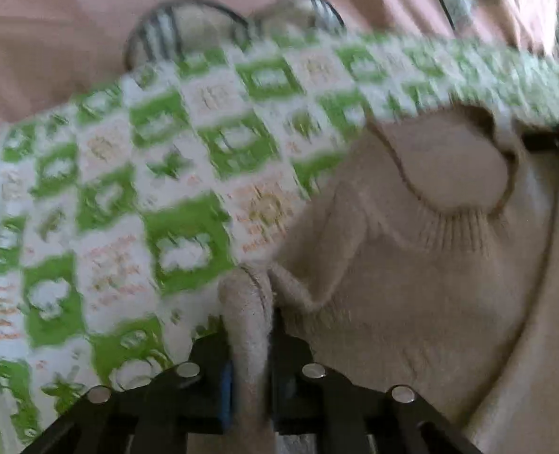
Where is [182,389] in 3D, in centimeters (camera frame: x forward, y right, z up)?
(6.8, -2.6, -4.4)

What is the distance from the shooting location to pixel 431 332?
4.29 inches

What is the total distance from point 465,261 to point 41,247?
22.3 centimetres

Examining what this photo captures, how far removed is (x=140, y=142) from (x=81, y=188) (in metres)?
0.05

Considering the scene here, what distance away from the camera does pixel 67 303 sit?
0.11m

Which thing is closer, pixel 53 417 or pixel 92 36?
pixel 53 417

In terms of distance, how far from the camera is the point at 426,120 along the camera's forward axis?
0.18m

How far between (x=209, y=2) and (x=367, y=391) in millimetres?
248

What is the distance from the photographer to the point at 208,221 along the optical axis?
135 mm

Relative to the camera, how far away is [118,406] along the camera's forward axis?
59 millimetres

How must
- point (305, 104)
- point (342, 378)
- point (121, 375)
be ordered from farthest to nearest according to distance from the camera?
point (305, 104) → point (121, 375) → point (342, 378)

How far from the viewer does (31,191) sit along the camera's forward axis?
141 millimetres

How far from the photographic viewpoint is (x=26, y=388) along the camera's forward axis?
0.09 meters

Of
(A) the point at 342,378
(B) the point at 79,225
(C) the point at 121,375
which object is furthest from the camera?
(B) the point at 79,225

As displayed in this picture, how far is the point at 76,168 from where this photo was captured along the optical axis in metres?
0.15

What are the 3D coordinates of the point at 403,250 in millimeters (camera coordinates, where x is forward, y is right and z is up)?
(129, 59, -10)

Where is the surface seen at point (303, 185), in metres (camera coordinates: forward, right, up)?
(0.147, 0.012, 0.021)

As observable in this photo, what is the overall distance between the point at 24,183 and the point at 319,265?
198mm

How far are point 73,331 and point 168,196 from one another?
8.3cm

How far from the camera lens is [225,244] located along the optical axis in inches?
5.14

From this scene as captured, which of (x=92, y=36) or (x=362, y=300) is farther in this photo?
(x=92, y=36)

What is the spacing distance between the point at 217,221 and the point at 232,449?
9.8cm
